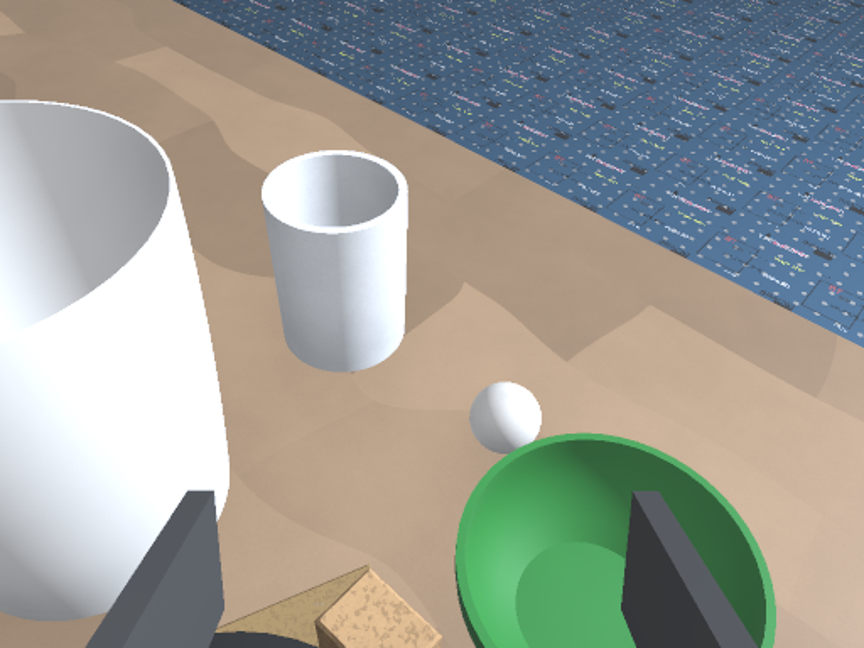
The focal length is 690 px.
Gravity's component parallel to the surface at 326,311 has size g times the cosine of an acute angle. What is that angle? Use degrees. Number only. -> 0
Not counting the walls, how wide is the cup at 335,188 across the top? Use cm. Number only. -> 4.4
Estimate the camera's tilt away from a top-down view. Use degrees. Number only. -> 45
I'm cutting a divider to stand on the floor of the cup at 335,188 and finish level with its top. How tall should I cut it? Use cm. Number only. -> 6.5
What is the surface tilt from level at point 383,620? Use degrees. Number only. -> 0
